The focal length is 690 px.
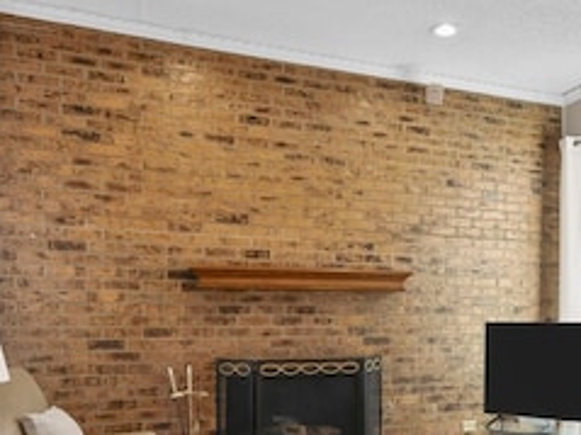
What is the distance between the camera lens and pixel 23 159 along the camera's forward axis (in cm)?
428

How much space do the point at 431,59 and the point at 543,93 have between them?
3.71 ft

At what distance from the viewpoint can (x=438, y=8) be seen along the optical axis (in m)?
4.11

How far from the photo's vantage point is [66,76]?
4.41 metres

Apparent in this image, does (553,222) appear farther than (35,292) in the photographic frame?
Yes

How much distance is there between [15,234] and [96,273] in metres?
0.47

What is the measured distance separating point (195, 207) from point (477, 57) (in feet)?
7.10

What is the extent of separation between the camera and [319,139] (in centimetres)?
481

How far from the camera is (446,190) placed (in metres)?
5.04

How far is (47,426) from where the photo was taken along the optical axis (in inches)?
132

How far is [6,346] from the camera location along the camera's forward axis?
4.12 m

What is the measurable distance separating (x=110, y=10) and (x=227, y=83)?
2.51 feet

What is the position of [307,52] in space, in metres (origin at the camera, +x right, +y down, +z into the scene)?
(0.15, -1.07, 4.83)

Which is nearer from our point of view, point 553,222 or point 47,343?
point 47,343

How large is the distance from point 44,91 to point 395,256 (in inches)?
94.6

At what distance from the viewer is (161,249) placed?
14.5ft

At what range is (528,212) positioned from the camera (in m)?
5.26

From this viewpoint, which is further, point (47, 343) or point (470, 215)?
point (470, 215)

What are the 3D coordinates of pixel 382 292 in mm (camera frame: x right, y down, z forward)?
(671, 544, 4798)

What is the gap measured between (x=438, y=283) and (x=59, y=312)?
2.54m

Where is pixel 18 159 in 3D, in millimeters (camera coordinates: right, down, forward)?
(-1516, -295, 4277)
